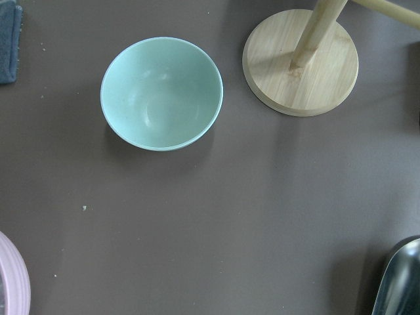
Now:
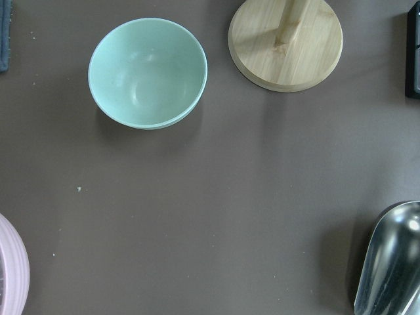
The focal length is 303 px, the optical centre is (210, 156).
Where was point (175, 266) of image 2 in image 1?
[182, 292]
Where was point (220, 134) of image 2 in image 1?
[231, 156]
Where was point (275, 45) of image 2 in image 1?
[290, 68]
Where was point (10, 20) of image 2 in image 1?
[20, 30]
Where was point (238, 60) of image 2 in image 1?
[252, 82]
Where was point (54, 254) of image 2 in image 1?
[56, 276]
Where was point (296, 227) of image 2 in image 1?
[307, 256]
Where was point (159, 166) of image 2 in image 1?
[169, 187]
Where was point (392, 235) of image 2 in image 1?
[405, 269]
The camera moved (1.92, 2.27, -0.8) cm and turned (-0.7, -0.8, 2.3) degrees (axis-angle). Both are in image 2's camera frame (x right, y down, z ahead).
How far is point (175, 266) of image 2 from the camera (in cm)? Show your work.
Match in image 1: (182, 292)
Lens distortion: small
With the camera's turn undone = (182, 292) rotated by (0.7, 0.8, -2.3) degrees = (192, 288)
Parallax in y = 288 - 266 = 22 px
Pixels from centre = 288 - 156 = 132 px
Depth = (focal length × move down - pixels from centre × move ahead) / parallax = (303 × 2.27 - 132 × (-0.8)) / 22 = (687.81 - (-105.6)) / 22 = 793.41 / 22 = 36.1 cm
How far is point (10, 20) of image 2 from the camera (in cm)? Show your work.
Match in image 1: (20, 30)
Lens distortion: small
With the camera's turn undone = (20, 30) rotated by (0.7, 0.8, -2.3) degrees = (20, 34)
Parallax in y = 34 - 20 = 14 px
Pixels from centre = 34 - 156 = -122 px
Depth = (focal length × move down - pixels from centre × move ahead) / parallax = (303 × 2.27 - (-122) × (-0.8)) / 14 = (687.81 - 97.6) / 14 = 590.21 / 14 = 42.2 cm
